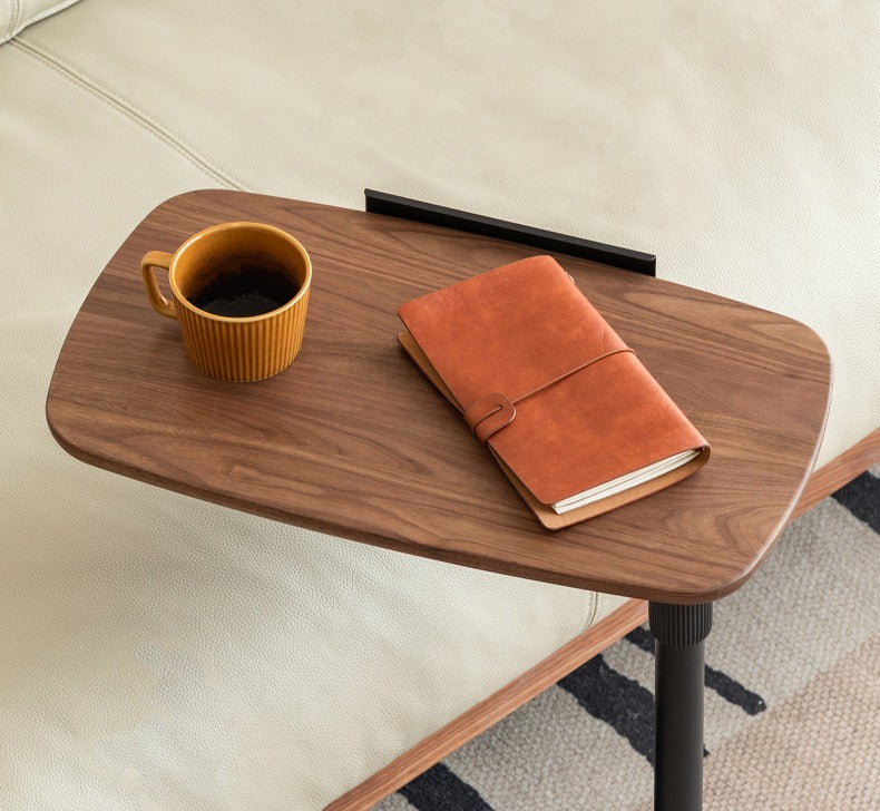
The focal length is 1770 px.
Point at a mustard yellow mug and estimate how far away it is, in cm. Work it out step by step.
Location: (236, 299)
Opposite edges: (183, 245), (294, 357)
Span in the image = √((294 − 183)² + (357 − 245)²) = 158 px
True span ≈ 9.9 cm
Distance = focal length × true span ÷ span in the image = 1770 × 9.9 ÷ 158 = 110.9 cm
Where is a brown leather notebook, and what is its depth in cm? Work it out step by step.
Location: (551, 390)
Opposite edges: (440, 290), (661, 488)
Span in the image = √((661 − 440)² + (488 − 290)²) = 297 px
True span ≈ 18.6 cm
Distance = focal length × true span ÷ span in the image = 1770 × 18.6 ÷ 297 = 110.8 cm
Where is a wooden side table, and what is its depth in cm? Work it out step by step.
Location: (426, 452)
Opposite edges: (69, 335), (788, 514)
Span in the image = √((788 − 69)² + (514 − 335)²) = 741 px
True span ≈ 46.6 cm
Distance = focal length × true span ÷ span in the image = 1770 × 46.6 ÷ 741 = 111.3 cm
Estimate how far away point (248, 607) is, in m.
1.25
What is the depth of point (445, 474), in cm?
109.2
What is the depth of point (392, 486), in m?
1.09
